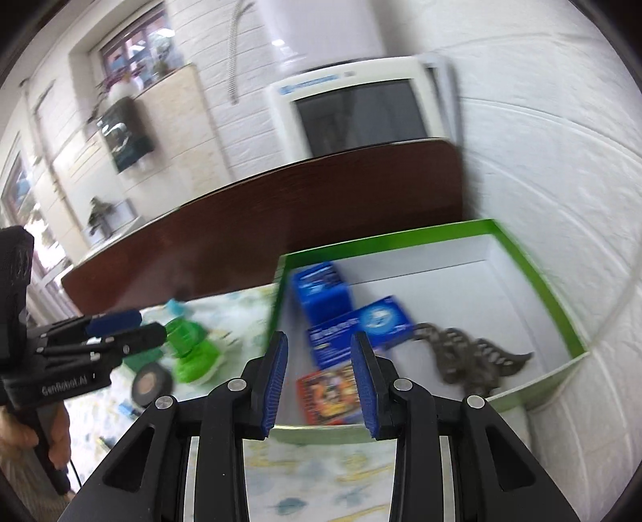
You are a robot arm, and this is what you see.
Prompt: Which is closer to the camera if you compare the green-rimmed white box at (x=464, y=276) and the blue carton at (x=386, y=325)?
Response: the blue carton

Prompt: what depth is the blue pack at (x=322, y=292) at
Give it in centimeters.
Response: 25.3 cm

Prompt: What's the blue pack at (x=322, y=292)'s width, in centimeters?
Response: 5.1 cm

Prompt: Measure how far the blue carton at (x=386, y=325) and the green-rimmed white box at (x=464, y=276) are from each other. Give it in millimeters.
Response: 135 mm

